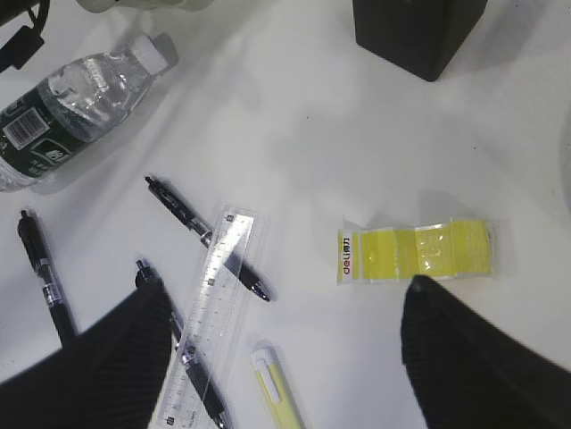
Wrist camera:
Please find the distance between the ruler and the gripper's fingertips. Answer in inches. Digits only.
9.9
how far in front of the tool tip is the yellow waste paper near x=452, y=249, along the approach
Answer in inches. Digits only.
5.8
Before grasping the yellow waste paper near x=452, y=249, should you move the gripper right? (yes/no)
yes
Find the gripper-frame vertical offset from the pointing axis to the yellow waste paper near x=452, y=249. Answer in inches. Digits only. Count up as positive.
-3.1
